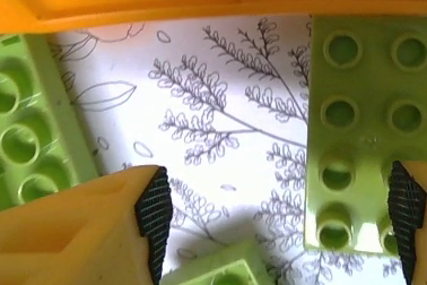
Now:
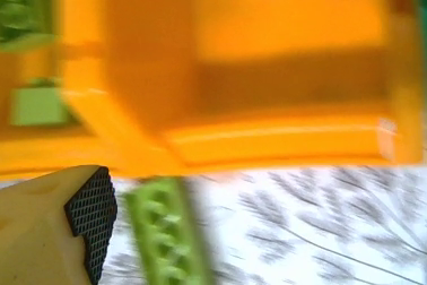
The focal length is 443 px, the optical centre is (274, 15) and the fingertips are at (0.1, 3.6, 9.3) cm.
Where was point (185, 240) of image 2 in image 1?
[53, 135]
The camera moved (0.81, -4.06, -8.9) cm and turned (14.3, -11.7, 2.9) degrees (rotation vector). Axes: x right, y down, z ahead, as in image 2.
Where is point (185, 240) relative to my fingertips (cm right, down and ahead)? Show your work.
Same point in image 1: (53, 135)
Lens distortion: small
Without the rotation = (53, 135) rotated by (-14.3, 11.7, -2.9) degrees = (150, 260)
Parallax in x = 150 - 185 = -35 px
Pixels from centre = 150 - 274 = -124 px
Depth = (focal length · move right - pixels from centre · move ahead) / parallax = (443 · 0.81 - (-124) · (-8.9)) / (-35) = (358.83 - 1103.6) / (-35) = -744.77 / (-35) = 21.3 cm
Right of the camera = (x - centre x) · depth / focal length = (185 - 274) · 21.3 / 443 = -4.3 cm
Down from the camera = (y - centre y) · depth / focal length = (240 - 15) · 21.3 / 443 = 10.8 cm
Offset = (right, down, depth) - fingertips = (-4.3, 10.8, 21.3) - (0.1, 3.6, 9.3) = (-4.4, 7.2, 12.0) cm
Between the fingers? no
